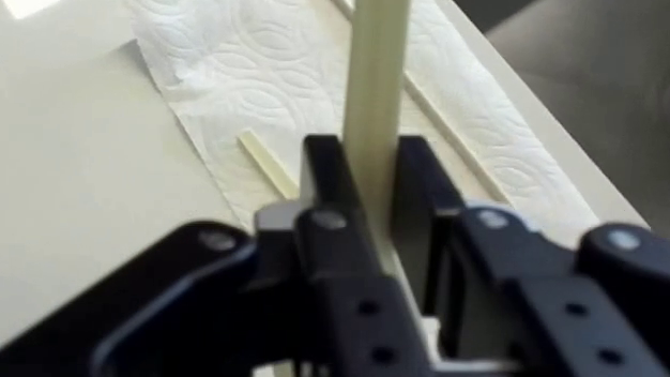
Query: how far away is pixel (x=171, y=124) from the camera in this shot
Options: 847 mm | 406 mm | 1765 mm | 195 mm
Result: 406 mm
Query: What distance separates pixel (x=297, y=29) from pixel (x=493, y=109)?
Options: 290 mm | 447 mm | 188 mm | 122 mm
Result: 122 mm
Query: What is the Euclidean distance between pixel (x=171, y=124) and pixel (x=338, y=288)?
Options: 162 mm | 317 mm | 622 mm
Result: 317 mm
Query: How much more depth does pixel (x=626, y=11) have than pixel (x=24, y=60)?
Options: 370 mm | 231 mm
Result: 370 mm
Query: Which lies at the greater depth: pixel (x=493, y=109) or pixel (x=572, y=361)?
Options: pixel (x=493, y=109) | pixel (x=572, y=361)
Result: pixel (x=493, y=109)
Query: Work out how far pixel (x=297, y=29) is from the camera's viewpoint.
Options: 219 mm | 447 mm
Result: 447 mm
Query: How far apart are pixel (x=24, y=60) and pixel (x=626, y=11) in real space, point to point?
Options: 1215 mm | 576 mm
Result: 576 mm
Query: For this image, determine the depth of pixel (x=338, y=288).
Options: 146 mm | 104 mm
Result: 104 mm
